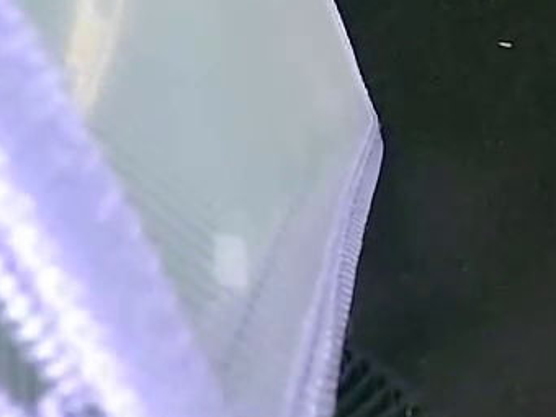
1. For this image, determine the depth of pixel <465, 183>. I need it in cm. A rough figure will do.
26cm
2. Estimate the distance that separates pixel <447, 161> and pixel <501, 396>. I need it in cm. A rough figure will do.
9cm
3. Say the depth of pixel <468, 185>. I need it in cm. A rough figure will do.
26cm
4. Find the real distance, not the image one, between pixel <465, 183> and pixel <517, 46>. I need it in cm. A rough figure will do.
5cm
5. Estimate how far from the lens pixel <517, 46> is. I need it in cm. A rough figure will do.
25cm
